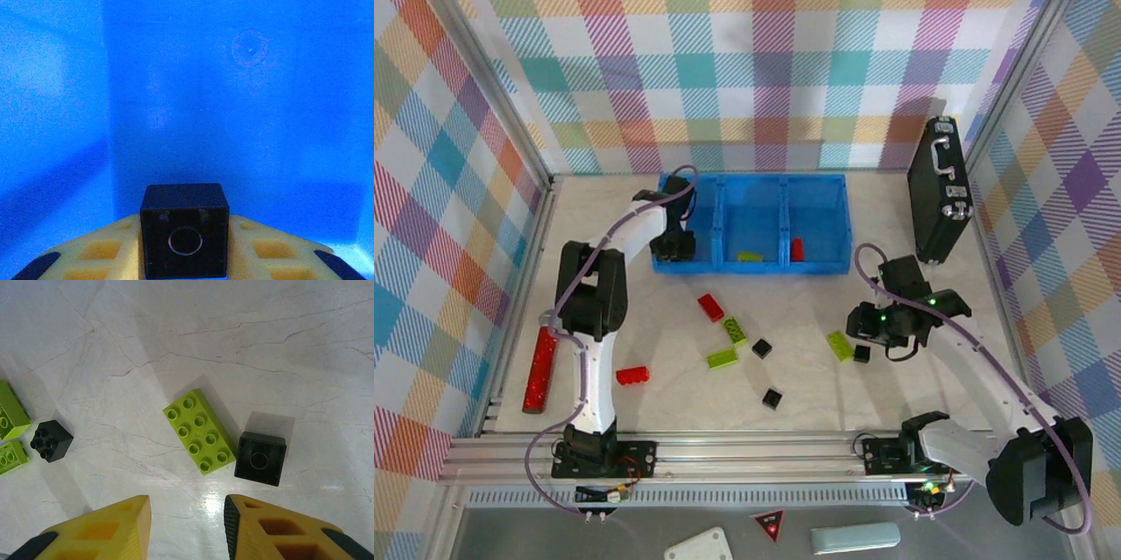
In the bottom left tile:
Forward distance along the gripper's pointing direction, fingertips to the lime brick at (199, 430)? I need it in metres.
0.090 m forward.
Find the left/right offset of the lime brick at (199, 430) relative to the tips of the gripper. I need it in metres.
Probably 0.010 m to the right.
